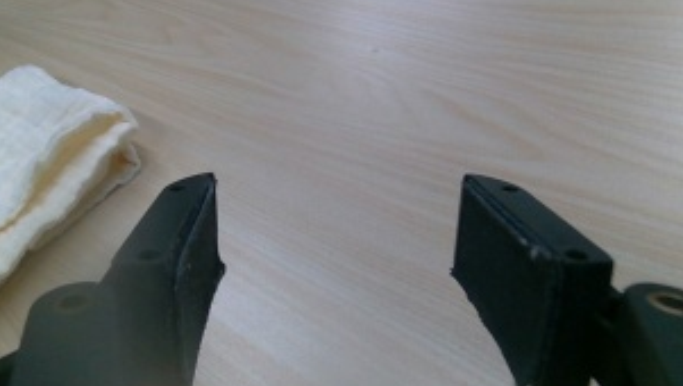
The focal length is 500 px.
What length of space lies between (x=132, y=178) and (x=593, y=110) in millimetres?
219

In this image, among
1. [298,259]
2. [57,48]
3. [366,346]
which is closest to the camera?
[366,346]

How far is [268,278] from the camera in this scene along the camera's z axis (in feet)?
0.634

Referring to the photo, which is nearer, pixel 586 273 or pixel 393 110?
pixel 586 273

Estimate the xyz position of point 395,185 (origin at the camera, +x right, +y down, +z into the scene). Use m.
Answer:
(0.023, -0.004, 0.217)

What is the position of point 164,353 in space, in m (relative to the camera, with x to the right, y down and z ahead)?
(-0.026, 0.023, 0.071)

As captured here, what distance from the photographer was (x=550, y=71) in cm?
25.1

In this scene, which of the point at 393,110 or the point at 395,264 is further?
the point at 393,110

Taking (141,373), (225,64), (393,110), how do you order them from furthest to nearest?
(225,64)
(393,110)
(141,373)

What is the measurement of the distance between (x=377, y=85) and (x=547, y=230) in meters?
0.192

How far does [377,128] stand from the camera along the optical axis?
241mm

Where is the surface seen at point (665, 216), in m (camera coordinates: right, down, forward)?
(0.118, 0.009, 0.191)

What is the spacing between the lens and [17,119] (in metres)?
0.250

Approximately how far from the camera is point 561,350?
0.076 m

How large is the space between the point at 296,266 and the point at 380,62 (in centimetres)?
13.4

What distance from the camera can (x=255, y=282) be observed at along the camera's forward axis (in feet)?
0.632

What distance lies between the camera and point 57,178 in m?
0.215

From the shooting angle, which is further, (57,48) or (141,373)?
(57,48)

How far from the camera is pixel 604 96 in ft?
0.770

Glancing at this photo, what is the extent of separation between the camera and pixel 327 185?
221 mm

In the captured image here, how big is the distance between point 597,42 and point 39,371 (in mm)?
282

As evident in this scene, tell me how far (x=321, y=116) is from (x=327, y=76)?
34 millimetres

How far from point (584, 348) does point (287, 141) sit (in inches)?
7.24
